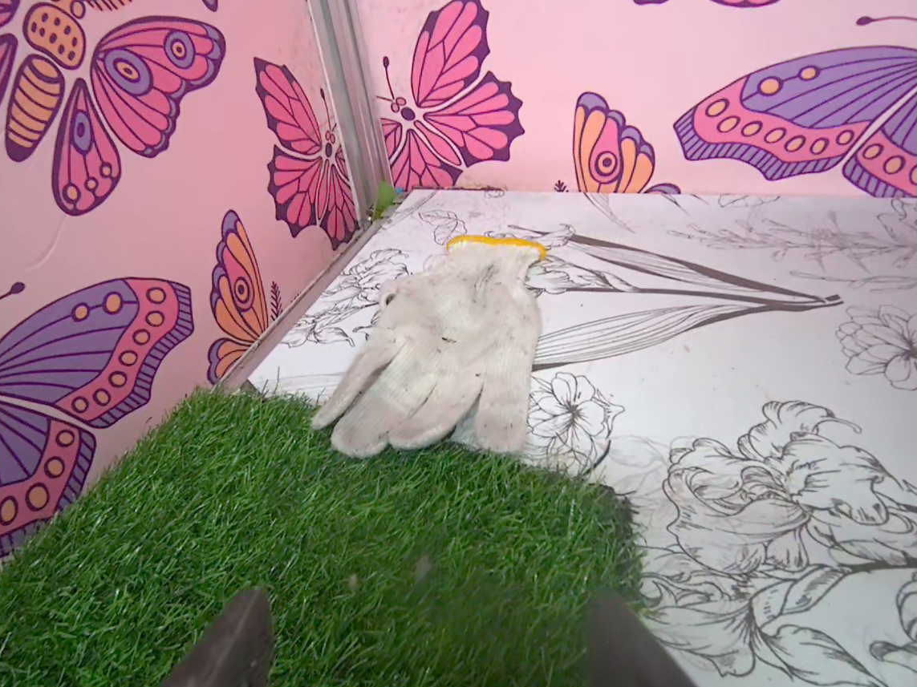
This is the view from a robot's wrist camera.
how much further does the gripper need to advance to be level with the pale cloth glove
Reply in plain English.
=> Only counting the approach direction, the pale cloth glove is forward of the fingertip plane by 22.9 cm.
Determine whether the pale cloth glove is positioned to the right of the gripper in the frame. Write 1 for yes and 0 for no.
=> 1
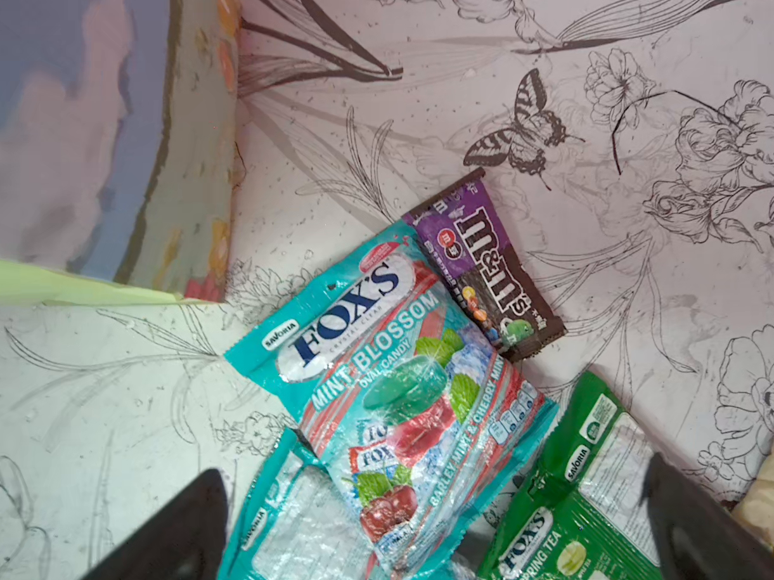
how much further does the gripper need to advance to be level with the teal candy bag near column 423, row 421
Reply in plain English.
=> Only counting the approach direction, the teal candy bag near column 423, row 421 is forward of the fingertip plane by 12.6 cm.
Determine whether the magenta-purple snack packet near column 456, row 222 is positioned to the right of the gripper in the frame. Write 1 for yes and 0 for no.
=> 1
